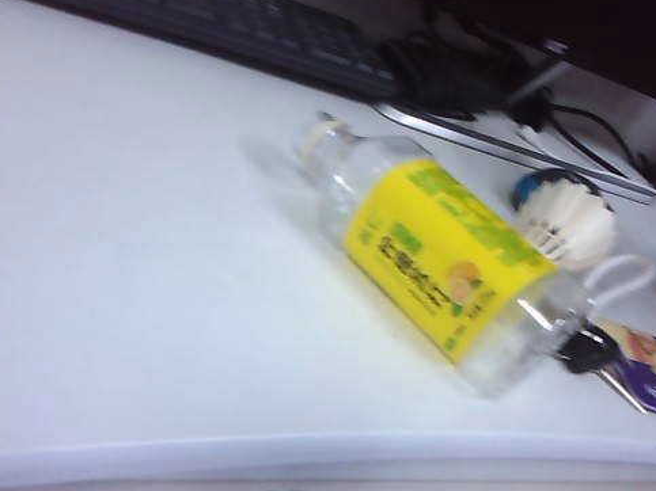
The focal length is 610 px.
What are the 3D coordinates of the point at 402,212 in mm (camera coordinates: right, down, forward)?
(34, -15, 280)

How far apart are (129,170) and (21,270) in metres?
0.088

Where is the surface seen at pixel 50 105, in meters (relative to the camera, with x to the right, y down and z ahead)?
(-0.136, -0.069, 0.313)

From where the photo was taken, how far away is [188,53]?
1.413 ft

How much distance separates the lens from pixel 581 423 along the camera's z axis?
0.947 feet

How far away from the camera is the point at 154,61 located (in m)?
0.398

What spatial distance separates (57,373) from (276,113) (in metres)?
0.260

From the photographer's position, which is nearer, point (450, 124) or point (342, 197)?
point (342, 197)

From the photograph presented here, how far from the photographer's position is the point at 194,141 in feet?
1.127

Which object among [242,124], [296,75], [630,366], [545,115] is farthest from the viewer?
[545,115]

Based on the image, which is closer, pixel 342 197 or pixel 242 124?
pixel 342 197

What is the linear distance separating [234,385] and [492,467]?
14.3cm

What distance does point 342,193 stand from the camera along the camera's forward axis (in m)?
0.307

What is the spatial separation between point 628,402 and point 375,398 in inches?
6.27

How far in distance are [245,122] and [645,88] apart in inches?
16.40

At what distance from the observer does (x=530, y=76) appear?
0.611 m

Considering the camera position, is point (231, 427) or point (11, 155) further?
point (11, 155)

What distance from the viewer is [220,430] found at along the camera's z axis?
205mm

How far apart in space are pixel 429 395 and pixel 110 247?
0.477ft

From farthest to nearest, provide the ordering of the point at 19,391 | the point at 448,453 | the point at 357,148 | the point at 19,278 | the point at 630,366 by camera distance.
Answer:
the point at 630,366 → the point at 357,148 → the point at 448,453 → the point at 19,278 → the point at 19,391

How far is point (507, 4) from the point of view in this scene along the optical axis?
1.669 feet

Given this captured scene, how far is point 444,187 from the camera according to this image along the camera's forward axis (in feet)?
0.942

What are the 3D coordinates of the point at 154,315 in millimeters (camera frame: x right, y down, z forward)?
(-65, 26, 232)
